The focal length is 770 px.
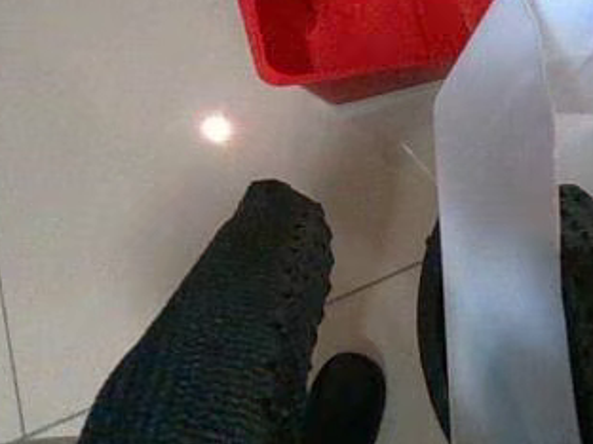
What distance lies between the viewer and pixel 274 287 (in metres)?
0.07

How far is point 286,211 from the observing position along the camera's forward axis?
0.292 feet

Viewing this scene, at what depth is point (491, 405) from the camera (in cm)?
8.1

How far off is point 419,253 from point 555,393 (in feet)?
1.99

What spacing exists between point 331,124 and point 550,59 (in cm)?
63.9

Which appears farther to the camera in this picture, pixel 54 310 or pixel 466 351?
pixel 54 310

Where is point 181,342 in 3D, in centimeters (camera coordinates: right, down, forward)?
(-1.0, 1.0, 6.6)

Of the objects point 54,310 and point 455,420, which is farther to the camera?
point 54,310

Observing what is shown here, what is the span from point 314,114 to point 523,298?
677mm

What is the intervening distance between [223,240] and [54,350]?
79.4cm

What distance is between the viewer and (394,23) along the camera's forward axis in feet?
2.34

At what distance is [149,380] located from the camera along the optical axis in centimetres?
6.4

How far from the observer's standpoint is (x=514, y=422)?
0.08m

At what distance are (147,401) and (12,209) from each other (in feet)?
2.91

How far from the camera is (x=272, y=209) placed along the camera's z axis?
89 millimetres

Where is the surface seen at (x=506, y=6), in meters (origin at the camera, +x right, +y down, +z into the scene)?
(0.027, -0.028, 0.096)

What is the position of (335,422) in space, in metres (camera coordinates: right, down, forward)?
(0.033, 0.165, 0.651)

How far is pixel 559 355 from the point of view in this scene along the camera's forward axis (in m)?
0.08

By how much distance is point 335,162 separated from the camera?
2.390 ft

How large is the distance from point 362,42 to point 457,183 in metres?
0.66
